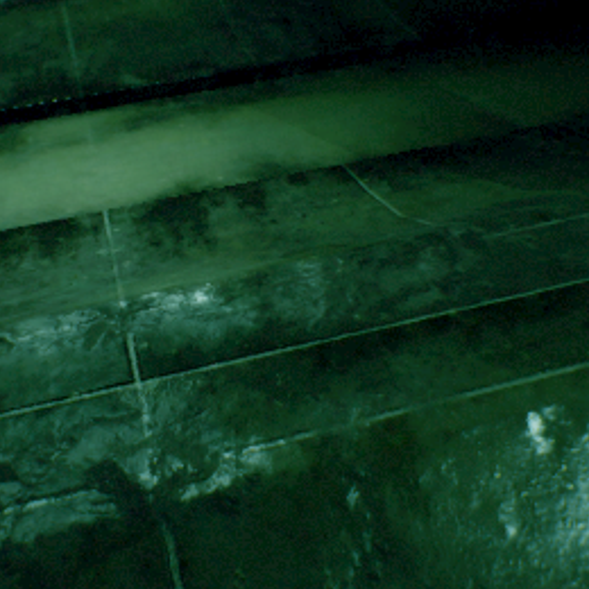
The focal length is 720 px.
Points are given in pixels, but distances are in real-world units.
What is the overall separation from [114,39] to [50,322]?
3804mm

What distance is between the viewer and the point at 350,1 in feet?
19.1

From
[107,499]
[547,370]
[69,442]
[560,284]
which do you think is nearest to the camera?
[107,499]

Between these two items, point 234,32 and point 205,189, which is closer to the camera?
point 205,189

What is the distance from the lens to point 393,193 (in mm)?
3462

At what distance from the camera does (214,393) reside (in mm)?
2003

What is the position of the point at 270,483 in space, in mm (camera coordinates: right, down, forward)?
(-65, 441, 1777)

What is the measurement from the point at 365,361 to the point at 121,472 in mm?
733

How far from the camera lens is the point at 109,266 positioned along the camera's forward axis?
3015mm

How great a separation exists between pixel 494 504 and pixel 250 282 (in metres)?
0.99

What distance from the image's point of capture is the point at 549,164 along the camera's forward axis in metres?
3.62

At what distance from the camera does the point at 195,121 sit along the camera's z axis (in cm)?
463

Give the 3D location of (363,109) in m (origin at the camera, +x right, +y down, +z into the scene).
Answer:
(0.43, -1.20, 4.64)

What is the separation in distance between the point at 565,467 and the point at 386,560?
506mm

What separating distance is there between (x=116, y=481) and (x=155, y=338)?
522 mm

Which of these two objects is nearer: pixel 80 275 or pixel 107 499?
pixel 107 499

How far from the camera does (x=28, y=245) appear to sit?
3252 millimetres

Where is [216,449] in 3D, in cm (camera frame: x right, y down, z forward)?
(-20, 38, 185)

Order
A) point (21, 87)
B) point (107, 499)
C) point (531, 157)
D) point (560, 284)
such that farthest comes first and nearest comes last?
point (21, 87)
point (531, 157)
point (560, 284)
point (107, 499)

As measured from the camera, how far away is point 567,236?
100 inches

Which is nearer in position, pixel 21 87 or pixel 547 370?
pixel 547 370

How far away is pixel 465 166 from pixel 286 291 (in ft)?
5.61

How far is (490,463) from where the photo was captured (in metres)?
1.87
